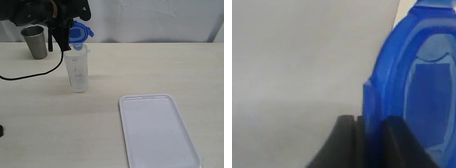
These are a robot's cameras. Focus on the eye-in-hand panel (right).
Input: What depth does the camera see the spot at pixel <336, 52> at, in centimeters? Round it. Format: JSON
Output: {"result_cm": 46}
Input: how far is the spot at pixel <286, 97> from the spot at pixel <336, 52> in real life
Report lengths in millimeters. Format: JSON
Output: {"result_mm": 76}
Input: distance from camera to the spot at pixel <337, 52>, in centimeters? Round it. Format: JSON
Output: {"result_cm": 46}
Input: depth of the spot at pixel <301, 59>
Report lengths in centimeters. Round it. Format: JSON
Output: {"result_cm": 44}
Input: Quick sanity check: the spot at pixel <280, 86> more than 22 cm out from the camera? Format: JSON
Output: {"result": true}
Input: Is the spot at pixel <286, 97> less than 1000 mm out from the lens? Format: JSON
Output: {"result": true}
